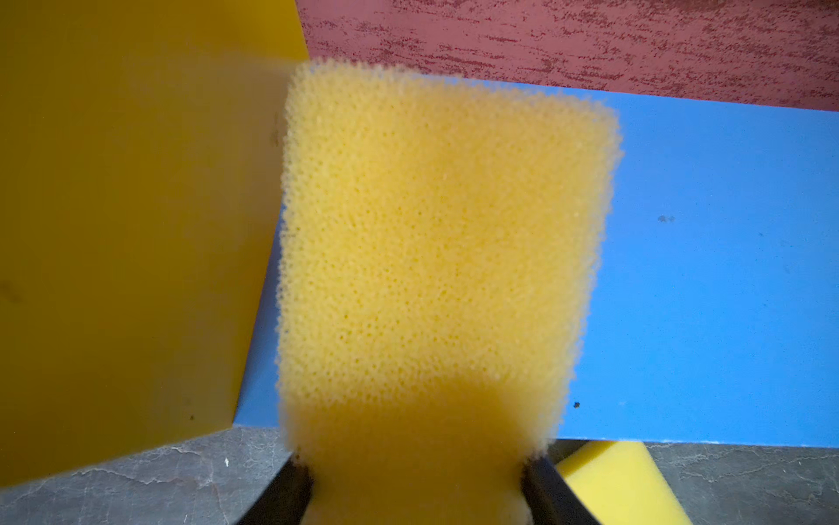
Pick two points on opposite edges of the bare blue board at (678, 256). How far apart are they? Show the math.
Physical size ≈ 20.4 cm
Edge pixels: (678, 99), (678, 441)
Size in pixels = 441 − 99 = 342 px
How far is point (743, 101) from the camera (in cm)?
37.5
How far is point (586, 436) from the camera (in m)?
0.130
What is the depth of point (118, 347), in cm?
7.1
